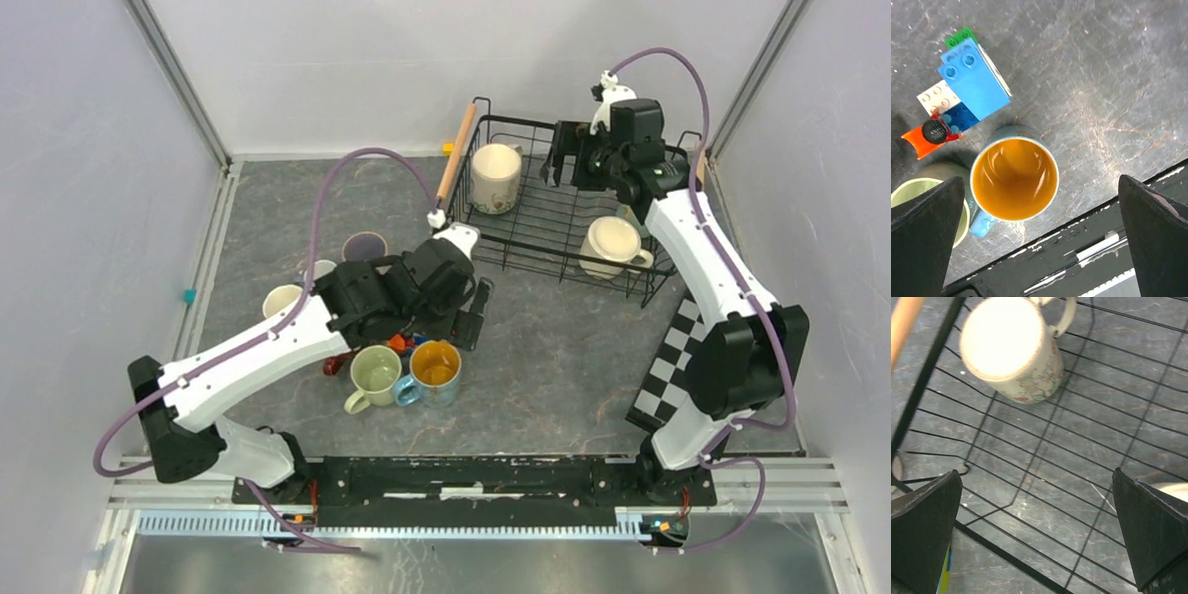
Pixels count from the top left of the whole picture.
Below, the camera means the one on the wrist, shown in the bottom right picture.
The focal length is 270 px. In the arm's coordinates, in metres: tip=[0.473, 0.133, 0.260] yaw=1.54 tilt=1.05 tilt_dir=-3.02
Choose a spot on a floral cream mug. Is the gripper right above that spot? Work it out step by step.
Floral cream mug: at (1010, 349)
Where the gripper would land: (1081, 481)
Error right in the picture ≈ -0.058 m
Error up in the picture ≈ 0.138 m
Picture right, in the arm's axes = (cos(yaw), sin(yaw)) = (cos(1.54), sin(1.54)) = (0.031, 1.000)
Picture up, in the arm's axes = (-sin(yaw), cos(yaw)) = (-1.000, 0.031)
Move = error right × picture right + error up × picture up = -0.058 × (0.031, 1.000) + 0.138 × (-1.000, 0.031) = (-0.140, -0.054) m
New position = tip + move = (0.473, 0.133) + (-0.140, -0.054) = (0.333, 0.079) m
Length of the move = √((-0.140)² + (-0.054)²) = 0.150 m
Lined up (within 0.02 m)? 0.150 ≥ 0.02, so no
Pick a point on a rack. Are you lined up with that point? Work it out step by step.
Rack: at (925, 380)
Where the gripper would land: (1081, 481)
Error right in the picture ≈ -0.155 m
Error up in the picture ≈ 0.111 m
Picture right, in the arm's axes = (cos(yaw), sin(yaw)) = (cos(1.54), sin(1.54)) = (0.031, 1.000)
Picture up, in the arm's axes = (-sin(yaw), cos(yaw)) = (-1.000, 0.031)
Move = error right × picture right + error up × picture up = -0.155 × (0.031, 1.000) + 0.111 × (-1.000, 0.031) = (-0.116, -0.152) m
New position = tip + move = (0.473, 0.133) + (-0.116, -0.152) = (0.357, -0.019) m
Length of the move = √((-0.116)² + (-0.152)²) = 0.191 m
Lined up (within 0.02 m)? 0.191 ≥ 0.02, so no
